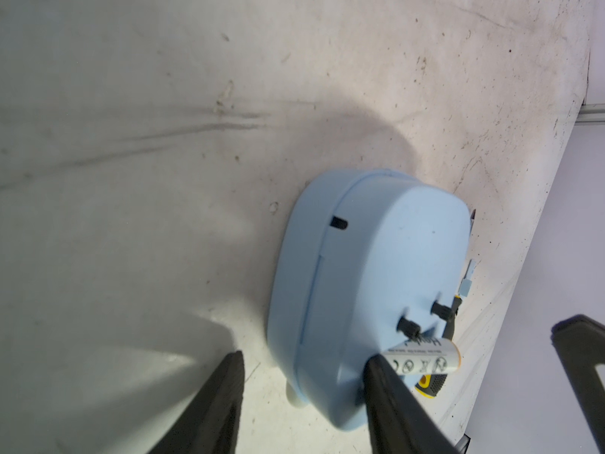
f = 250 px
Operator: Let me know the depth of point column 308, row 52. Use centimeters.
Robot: Roughly 8.7 centimeters.
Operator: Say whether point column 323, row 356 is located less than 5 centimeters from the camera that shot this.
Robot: No.
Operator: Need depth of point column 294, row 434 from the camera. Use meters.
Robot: Roughly 0.139 meters.
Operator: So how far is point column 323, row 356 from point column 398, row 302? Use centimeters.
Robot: Roughly 3.3 centimeters.
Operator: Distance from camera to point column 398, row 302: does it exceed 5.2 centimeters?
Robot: Yes.
